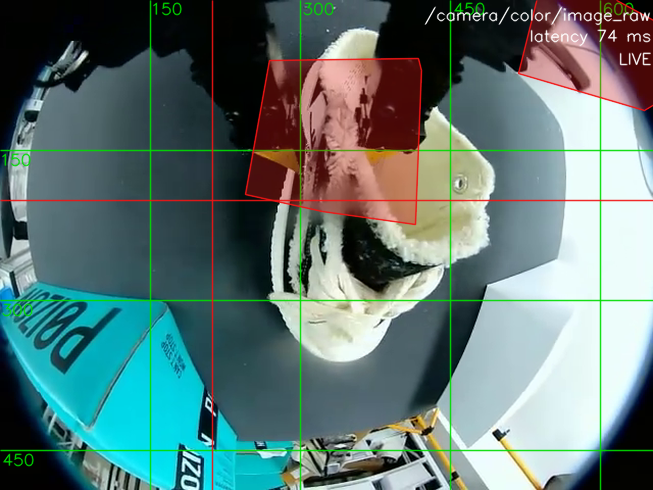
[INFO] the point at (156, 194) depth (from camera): 13.7 cm
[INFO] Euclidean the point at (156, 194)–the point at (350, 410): 36.7 cm
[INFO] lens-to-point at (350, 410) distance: 25.8 cm
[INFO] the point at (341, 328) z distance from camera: 11.3 cm
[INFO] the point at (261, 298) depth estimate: 18.0 cm
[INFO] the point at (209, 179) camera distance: 14.5 cm
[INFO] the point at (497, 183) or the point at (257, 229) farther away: the point at (497, 183)
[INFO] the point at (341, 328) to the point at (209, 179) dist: 14.3 cm
